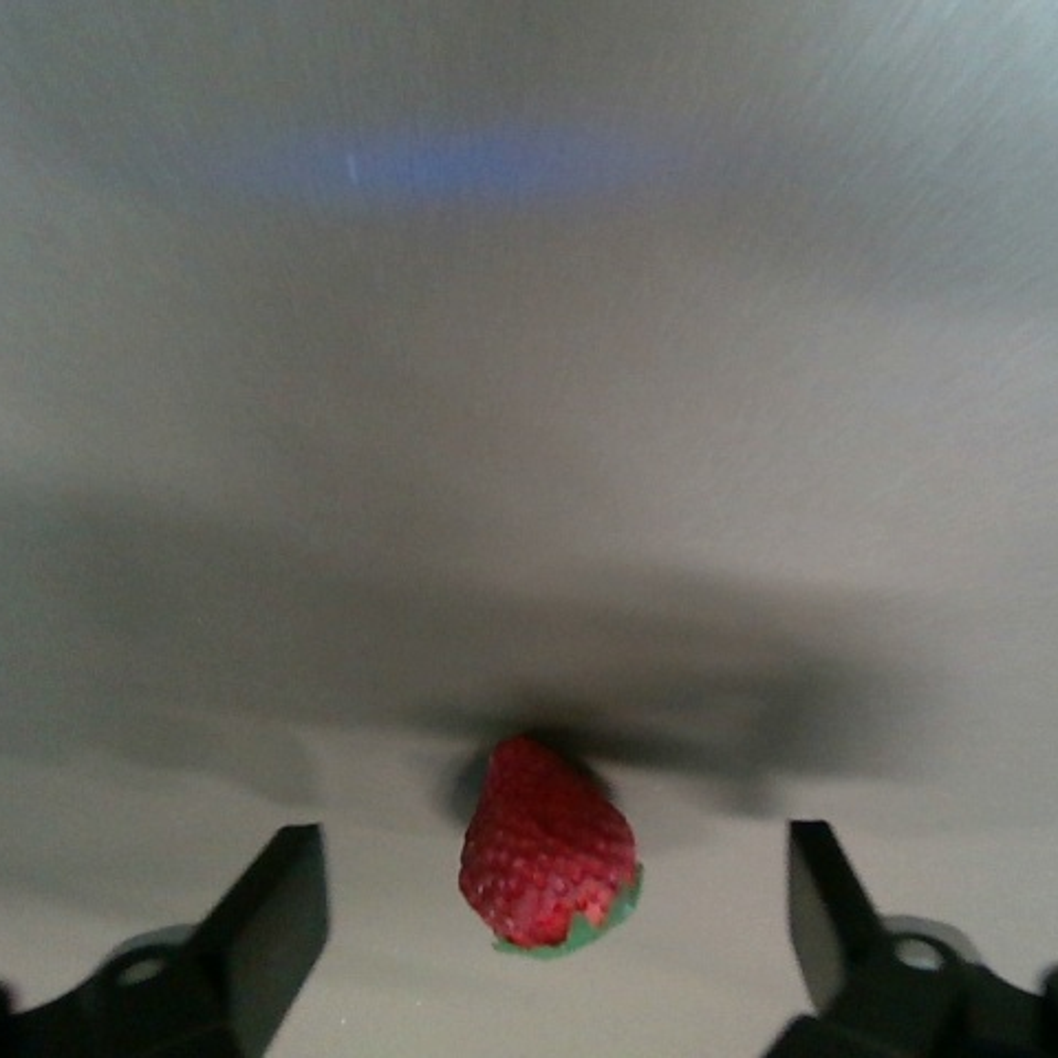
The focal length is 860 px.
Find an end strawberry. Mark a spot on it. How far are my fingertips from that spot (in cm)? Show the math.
Where the fingertips would meet: at (557, 843), depth ≈ 16.4 cm
End strawberry: at (547, 849), depth ≈ 14.7 cm
Ahead = object depth − fingertip depth = 14.7 − 16.4 = -1.7 cm
Right of the fingertips ≈ -0.1 cm
Down from the fingertips ≈ -0.5 cm
Total distance = √(ahead² + right² + down²) = √((-1.7)² + (-0.1)² + (-0.5)²) = 1.8 cm
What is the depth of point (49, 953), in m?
0.211
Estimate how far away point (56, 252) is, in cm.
11.6
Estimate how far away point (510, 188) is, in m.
0.109
